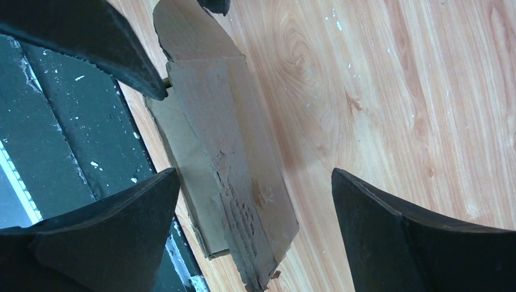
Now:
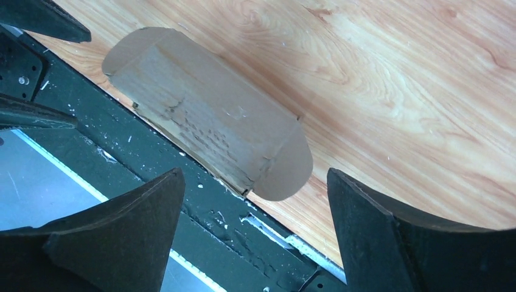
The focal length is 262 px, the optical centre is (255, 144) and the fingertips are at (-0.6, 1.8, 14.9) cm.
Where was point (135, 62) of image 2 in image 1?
[203, 64]
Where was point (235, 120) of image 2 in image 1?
[264, 203]
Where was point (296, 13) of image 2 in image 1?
[335, 88]
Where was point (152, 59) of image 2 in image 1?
[218, 75]
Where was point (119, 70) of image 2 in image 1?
[183, 60]
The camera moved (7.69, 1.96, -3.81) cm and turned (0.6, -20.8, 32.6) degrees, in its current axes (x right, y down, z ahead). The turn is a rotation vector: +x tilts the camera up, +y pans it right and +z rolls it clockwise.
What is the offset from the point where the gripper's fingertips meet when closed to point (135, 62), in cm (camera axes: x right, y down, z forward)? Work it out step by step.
Same point in image 1: (203, 64)
Lens distortion: small
Without the rotation = (203, 64) rotated by (-0.6, 20.8, -32.6) degrees = (261, 83)
Disparity in x = 261 - 135 = 126 px
Pixels from centre = 261 - 255 = 6 px
Depth = (focal length * move right - pixels from centre * move ahead) / disparity = (262 * 7.69 - 6 * (-3.81)) / 126 = (2014.78 - (-22.86)) / 126 = 2037.64 / 126 = 16.2 cm
Right of the camera = (x - centre x) * depth / focal length = (135 - 255) * 16.2 / 262 = -7.4 cm
Down from the camera = (y - centre y) * depth / focal length = (62 - 144) * 16.2 / 262 = -5.1 cm
Offset = (right, down, depth) - fingertips = (-7.4, -5.1, 16.2) - (-0.6, 1.8, 14.9) = (-6.8, -6.9, 1.3) cm
Is that point where the fingertips would close? no
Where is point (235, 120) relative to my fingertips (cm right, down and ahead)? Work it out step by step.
Same point in image 1: (264, 203)
Lens distortion: small
Without the rotation = (264, 203) rotated by (-0.6, 20.8, -32.6) degrees = (396, 168)
Disparity in x = 396 - 235 = 161 px
Pixels from centre = 396 - 255 = 141 px
Depth = (focal length * move right - pixels from centre * move ahead) / disparity = (262 * 7.69 - 141 * (-3.81)) / 161 = (2014.78 - (-537.21)) / 161 = 2551.99 / 161 = 15.9 cm
Right of the camera = (x - centre x) * depth / focal length = (235 - 255) * 15.9 / 262 = -1.2 cm
Down from the camera = (y - centre y) * depth / focal length = (120 - 144) * 15.9 / 262 = -1.5 cm
Offset = (right, down, depth) - fingertips = (-1.2, -1.5, 15.9) - (-0.6, 1.8, 14.9) = (-0.6, -3.3, 1.0) cm
Is that point where the fingertips would close? no
